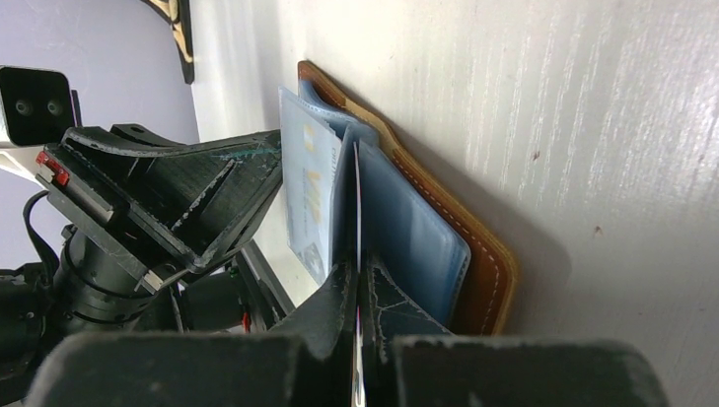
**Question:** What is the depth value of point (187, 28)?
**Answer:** around 53.1 cm

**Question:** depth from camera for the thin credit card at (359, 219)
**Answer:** around 15.5 cm

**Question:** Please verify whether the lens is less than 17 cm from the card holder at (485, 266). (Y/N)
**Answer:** Y

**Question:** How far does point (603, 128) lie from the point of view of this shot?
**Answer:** around 7.9 cm

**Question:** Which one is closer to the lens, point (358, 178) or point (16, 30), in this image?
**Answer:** point (358, 178)

